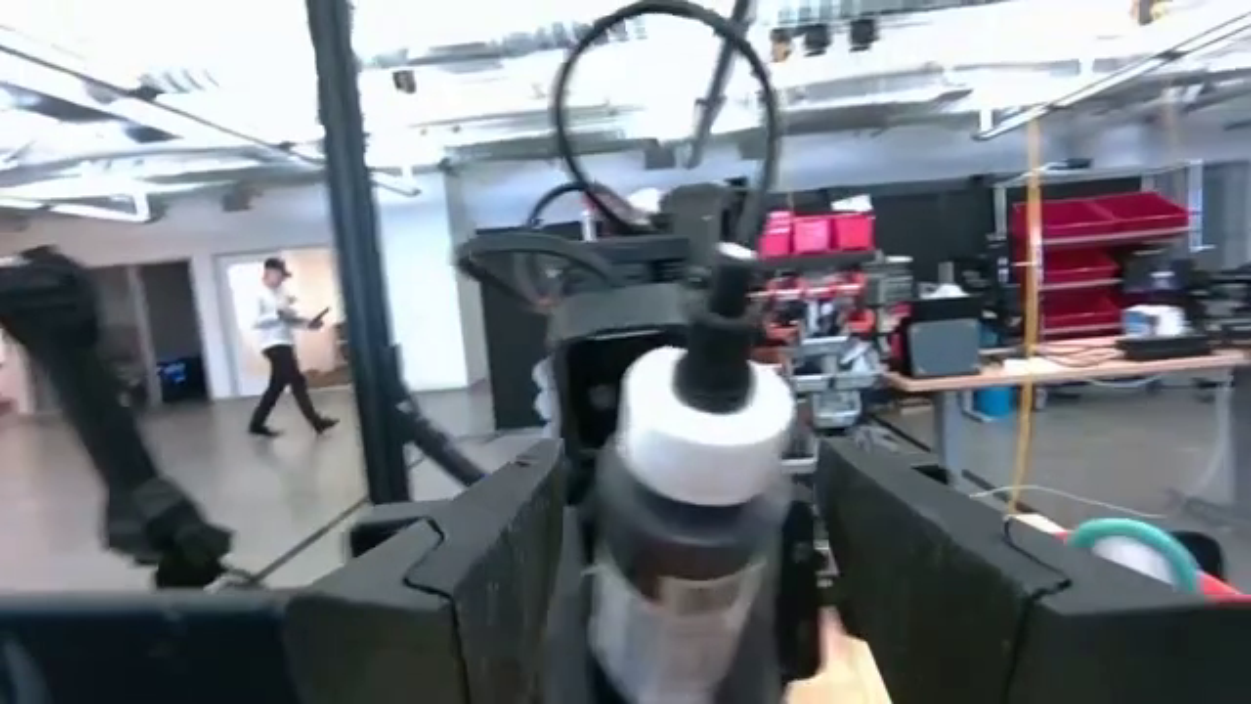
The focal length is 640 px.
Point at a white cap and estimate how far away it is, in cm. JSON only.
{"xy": [700, 456], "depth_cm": 10.2}
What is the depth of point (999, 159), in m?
4.89
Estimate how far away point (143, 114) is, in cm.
390.3
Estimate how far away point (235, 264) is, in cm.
512.4
